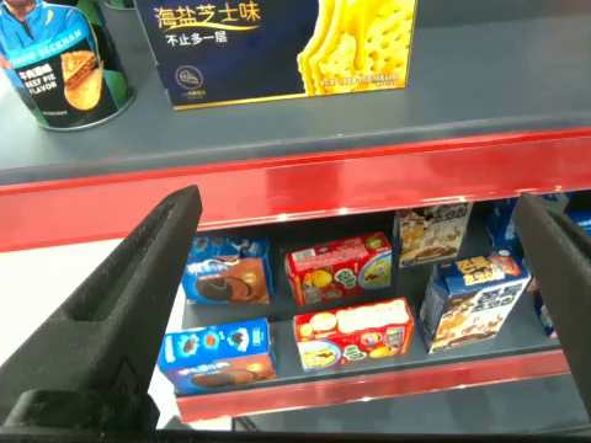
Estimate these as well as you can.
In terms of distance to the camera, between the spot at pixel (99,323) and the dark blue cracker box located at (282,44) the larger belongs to the dark blue cracker box located at (282,44).
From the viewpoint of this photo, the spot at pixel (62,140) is 0.233 metres away.
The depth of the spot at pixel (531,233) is 0.111 metres.
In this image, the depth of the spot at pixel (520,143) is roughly 0.214 metres.
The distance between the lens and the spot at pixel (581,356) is 0.086 metres.
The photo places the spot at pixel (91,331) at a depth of 0.076 metres.
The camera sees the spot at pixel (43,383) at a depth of 0.066 metres.
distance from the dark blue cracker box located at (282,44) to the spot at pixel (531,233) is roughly 0.166 metres
